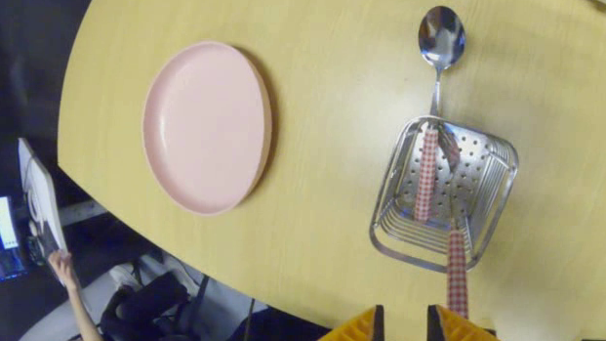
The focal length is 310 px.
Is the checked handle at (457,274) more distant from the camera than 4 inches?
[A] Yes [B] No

A

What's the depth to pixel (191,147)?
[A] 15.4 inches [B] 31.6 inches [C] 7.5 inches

A

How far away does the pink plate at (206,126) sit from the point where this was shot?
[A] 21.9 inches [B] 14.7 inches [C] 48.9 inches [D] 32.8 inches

B

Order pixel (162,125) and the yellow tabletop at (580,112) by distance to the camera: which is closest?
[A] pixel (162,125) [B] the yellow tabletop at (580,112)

B

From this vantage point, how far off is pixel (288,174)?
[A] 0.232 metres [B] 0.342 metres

B

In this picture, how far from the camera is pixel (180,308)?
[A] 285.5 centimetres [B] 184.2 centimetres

B

